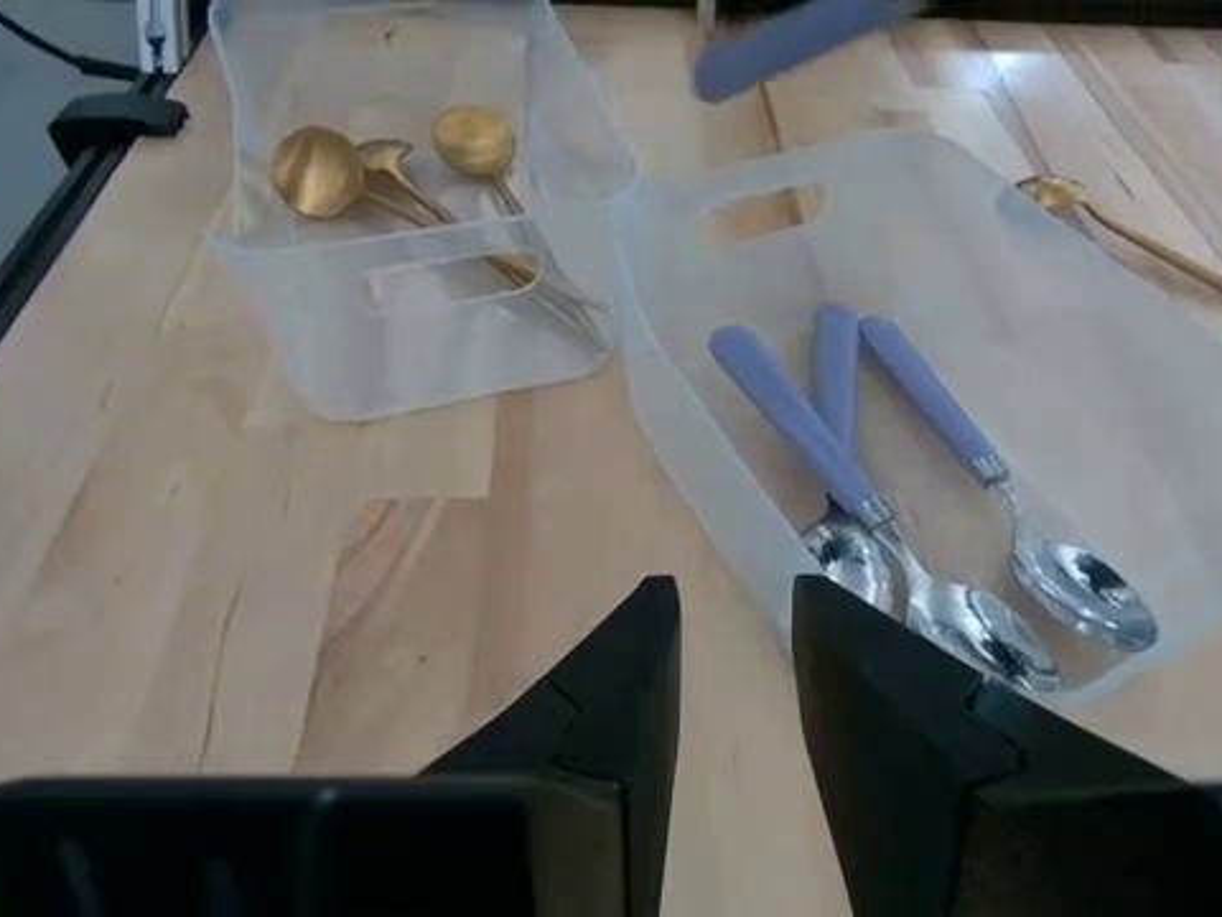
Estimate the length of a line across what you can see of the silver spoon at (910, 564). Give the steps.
Actual size ≈ 15.9 cm
Edge pixels: (711, 352), (1026, 688)
Size in pixels = √((1026 - 711)² + (688 - 352)²) = 461 px
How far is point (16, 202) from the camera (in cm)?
38.9
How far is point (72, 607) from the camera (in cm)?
25.6
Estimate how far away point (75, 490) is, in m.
0.284
